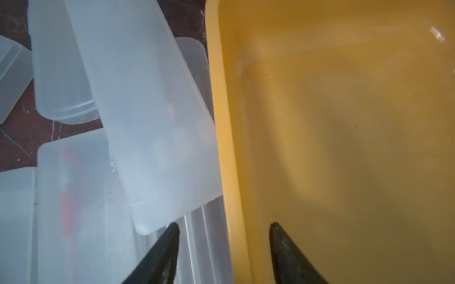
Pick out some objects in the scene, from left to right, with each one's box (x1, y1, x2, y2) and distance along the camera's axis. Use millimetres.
clear plastic container: [28, 0, 99, 124]; 147 mm
clear plastic container: [38, 129, 232, 284]; 120 mm
clear plastic container: [65, 0, 221, 235]; 113 mm

